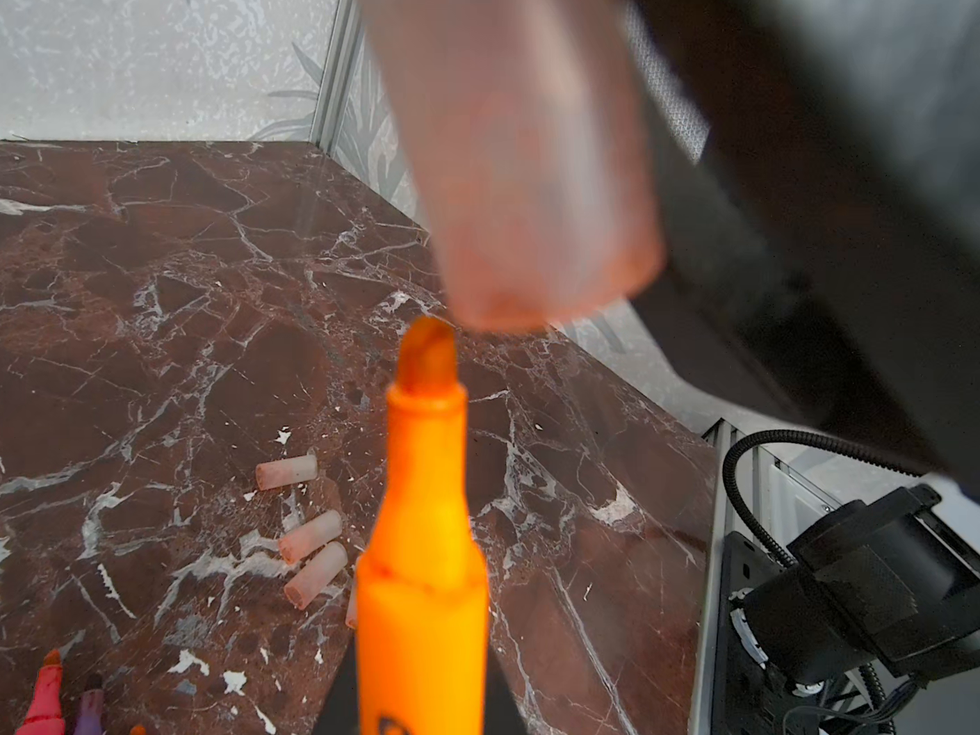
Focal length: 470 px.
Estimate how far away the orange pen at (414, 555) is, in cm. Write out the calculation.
Actual span ~ 1.3 cm
Edge pixels: (360, 557), (481, 554)
Span in pixels = sqrt((481 - 360)**2 + (557 - 554)**2) = 121 px
Depth = focal length * actual span / span in pixels = 470 * 1.3 / 121 = 5.0 cm
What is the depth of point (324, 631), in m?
0.249
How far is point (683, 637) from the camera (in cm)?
34.1
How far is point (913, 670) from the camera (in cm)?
26.9
